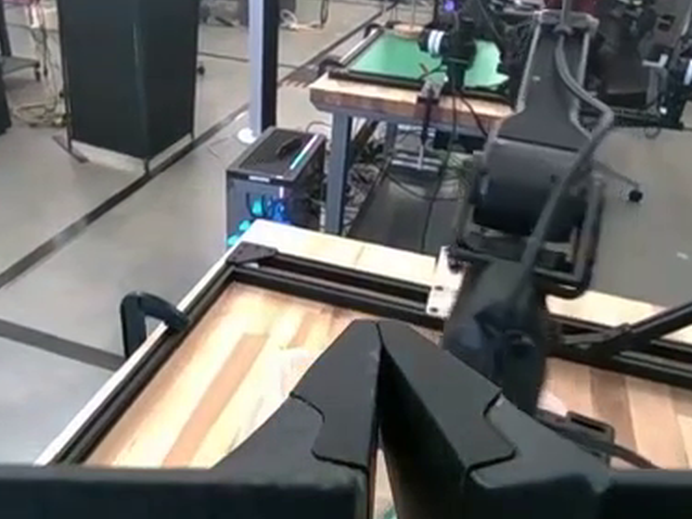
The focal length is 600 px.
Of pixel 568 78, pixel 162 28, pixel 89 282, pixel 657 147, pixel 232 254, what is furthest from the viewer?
pixel 657 147

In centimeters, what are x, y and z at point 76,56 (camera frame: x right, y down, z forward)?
(-142.1, -107.3, 309.2)

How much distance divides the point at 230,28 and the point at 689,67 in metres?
5.002

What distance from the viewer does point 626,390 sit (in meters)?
0.753

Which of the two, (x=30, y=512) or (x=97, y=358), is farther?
(x=97, y=358)

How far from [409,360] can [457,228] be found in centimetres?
31.2

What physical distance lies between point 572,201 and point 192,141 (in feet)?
11.328

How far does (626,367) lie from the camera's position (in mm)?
781

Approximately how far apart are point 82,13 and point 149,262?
56.97 inches

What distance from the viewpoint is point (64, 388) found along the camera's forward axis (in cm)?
181.8

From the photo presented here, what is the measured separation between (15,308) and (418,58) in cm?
170.7

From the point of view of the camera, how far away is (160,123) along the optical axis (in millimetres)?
3274

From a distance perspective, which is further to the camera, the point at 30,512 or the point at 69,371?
the point at 69,371

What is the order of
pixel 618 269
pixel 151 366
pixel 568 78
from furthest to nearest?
pixel 618 269
pixel 151 366
pixel 568 78

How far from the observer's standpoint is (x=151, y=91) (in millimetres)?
3119

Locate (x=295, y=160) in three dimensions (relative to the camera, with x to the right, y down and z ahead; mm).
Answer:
(-174, -344, 2071)

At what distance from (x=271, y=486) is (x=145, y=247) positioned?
8.702 ft

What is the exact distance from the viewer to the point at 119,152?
3.310 meters

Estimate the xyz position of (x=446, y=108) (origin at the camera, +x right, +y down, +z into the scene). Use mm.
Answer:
(294, -445, 1765)

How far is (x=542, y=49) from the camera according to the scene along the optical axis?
44.8 centimetres

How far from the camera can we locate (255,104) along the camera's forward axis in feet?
11.451

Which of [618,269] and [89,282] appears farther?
[618,269]

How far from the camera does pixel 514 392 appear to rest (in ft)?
1.033
